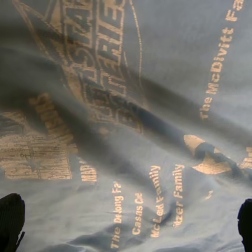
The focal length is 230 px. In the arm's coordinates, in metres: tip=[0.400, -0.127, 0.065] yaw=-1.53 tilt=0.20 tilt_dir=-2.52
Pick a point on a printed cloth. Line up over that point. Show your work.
Printed cloth: pixel (139, 120)
Where the gripper would land: (120, 116)
Offset right in the picture ≈ 0.013 m
Offset up in the picture ≈ -0.004 m
Picture right, in the arm's axes = (cos(yaw), sin(yaw)) = (cos(-1.53), sin(-1.53)) = (0.041, -0.999)
Picture up, in the arm's axes = (-sin(yaw), cos(yaw)) = (0.999, 0.041)
Move = offset right × picture right + offset up × picture up = 0.013 × (0.041, -0.999) + (-0.004) × (0.999, 0.041) = (-0.003, -0.013) m
Target = tip + move = (0.400, -0.127) + (-0.003, -0.013) = (0.397, -0.140) m
Distance to move = √((-0.003)² + (-0.013)²) = 0.013 m
Already lined up (within 0.02 m)? 0.013 < 0.02, so yes
